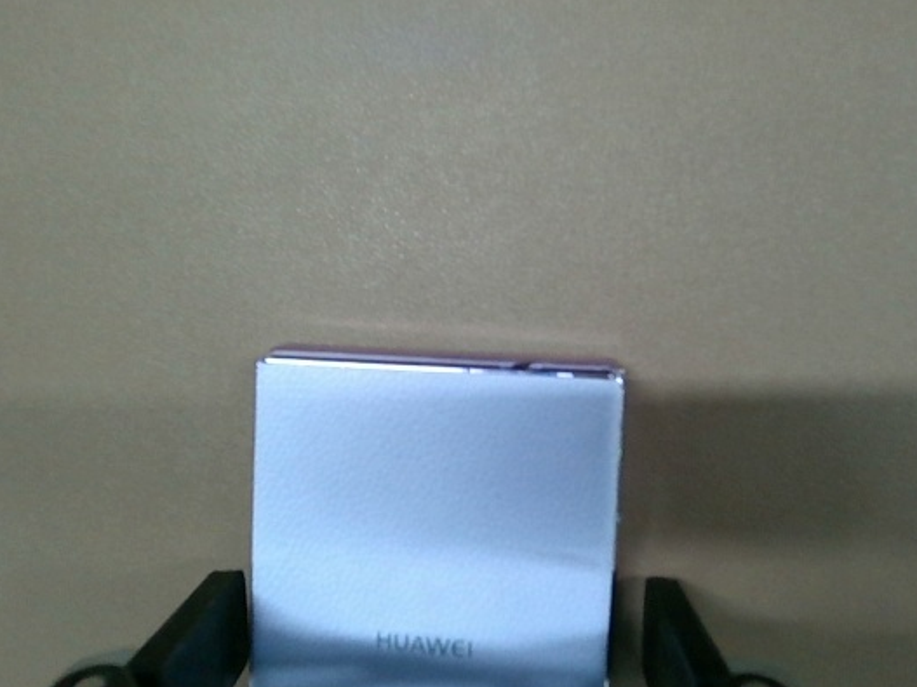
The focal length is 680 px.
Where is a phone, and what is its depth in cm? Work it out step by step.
Position in the image: (434, 527)
Endpoints: (252, 550), (612, 569)
Span in pixels = √((612 - 252)² + (569 - 550)²) = 361 px
Real span ≈ 7.4 cm
Distance = focal length × real span / span in pixels = 680 × 7.4 / 361 = 13.9 cm
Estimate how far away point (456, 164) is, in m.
0.150
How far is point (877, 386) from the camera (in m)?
0.138
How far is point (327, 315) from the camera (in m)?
0.155
